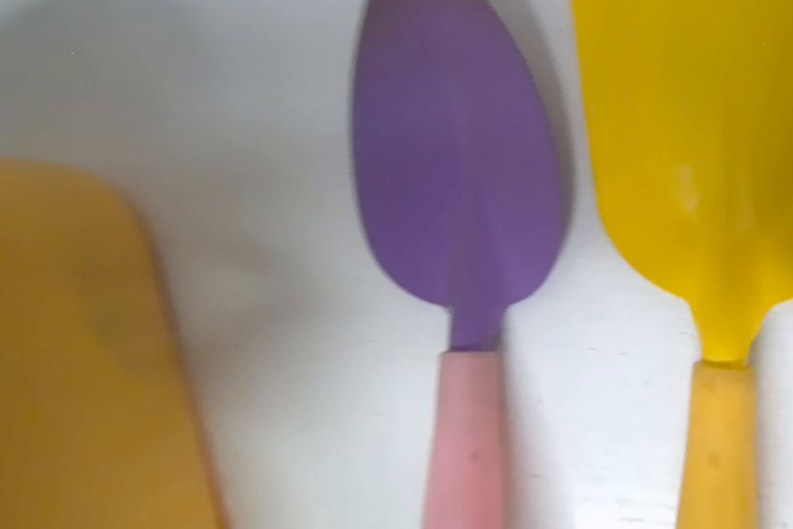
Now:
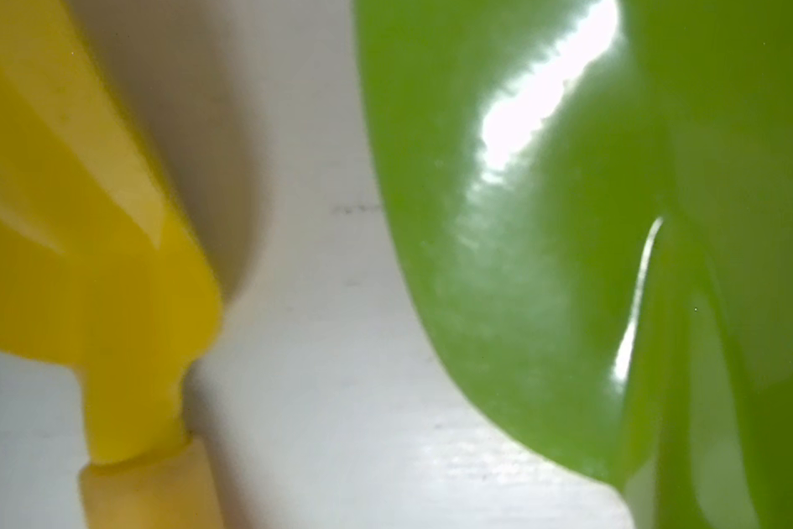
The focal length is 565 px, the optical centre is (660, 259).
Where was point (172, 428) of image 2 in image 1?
[746, 351]
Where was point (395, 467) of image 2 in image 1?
out of view
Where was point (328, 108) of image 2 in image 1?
out of view
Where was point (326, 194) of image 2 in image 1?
out of view
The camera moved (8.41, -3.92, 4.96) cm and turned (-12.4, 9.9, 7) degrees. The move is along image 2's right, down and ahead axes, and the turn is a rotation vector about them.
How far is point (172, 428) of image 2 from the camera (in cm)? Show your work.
Same point in image 1: (746, 351)
Lens distortion: small, but non-square pixels can throw off triangulation
Depth ≈ 10.0 cm
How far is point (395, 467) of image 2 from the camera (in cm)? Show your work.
Same point in image 1: out of view, so can't triangulate
Depth ≈ 11.1 cm
